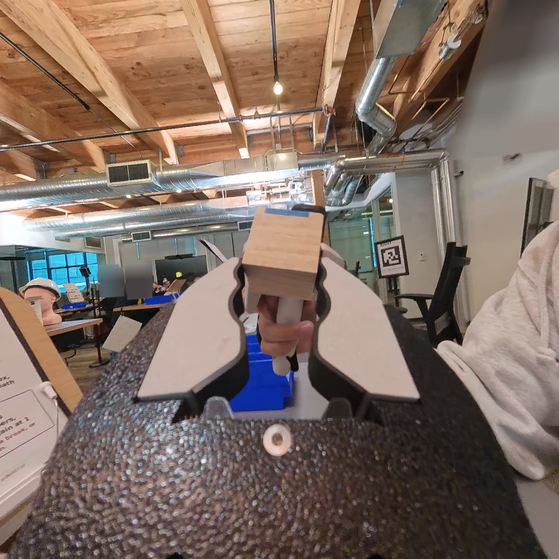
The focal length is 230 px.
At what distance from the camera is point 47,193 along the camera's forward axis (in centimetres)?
369.0

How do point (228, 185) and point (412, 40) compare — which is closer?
point (412, 40)

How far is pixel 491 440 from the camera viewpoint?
0.172 ft

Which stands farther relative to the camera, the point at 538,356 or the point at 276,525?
the point at 538,356

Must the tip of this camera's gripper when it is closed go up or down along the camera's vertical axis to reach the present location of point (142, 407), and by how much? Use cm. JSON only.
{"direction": "down", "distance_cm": 4.3}

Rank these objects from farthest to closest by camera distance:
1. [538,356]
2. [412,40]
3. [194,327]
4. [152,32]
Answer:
[152,32] > [412,40] > [538,356] > [194,327]

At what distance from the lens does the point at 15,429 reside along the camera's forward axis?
225mm

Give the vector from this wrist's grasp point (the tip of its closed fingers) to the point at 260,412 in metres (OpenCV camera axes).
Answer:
(-0.037, 0.269, 0.311)

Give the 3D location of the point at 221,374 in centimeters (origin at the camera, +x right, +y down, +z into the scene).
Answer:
(-1.6, 2.7, 6.6)

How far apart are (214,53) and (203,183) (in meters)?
1.831

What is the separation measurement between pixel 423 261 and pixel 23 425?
173.08 inches

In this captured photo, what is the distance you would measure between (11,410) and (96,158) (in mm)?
4998

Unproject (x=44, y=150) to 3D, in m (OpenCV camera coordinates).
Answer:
(-3.881, -2.127, 3.881)

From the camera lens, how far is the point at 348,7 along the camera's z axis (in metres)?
1.867

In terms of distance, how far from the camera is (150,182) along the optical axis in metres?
3.469

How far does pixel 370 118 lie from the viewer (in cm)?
265.8

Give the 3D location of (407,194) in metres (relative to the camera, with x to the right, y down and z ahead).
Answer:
(2.082, -1.373, 3.807)

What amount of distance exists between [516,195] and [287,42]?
2.961 meters

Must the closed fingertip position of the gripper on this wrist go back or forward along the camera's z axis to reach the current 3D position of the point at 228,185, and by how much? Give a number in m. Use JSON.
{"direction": "forward", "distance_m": 4.478}

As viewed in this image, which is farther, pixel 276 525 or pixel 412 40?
pixel 412 40

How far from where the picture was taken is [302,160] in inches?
141.25

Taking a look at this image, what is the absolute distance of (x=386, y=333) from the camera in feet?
0.259

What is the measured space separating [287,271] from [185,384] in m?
0.072

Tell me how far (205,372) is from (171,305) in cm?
3.6

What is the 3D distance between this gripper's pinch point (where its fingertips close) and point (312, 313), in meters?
0.119

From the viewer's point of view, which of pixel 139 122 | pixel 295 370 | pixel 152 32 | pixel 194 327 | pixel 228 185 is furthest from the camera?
pixel 228 185

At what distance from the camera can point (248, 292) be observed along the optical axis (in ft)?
0.575
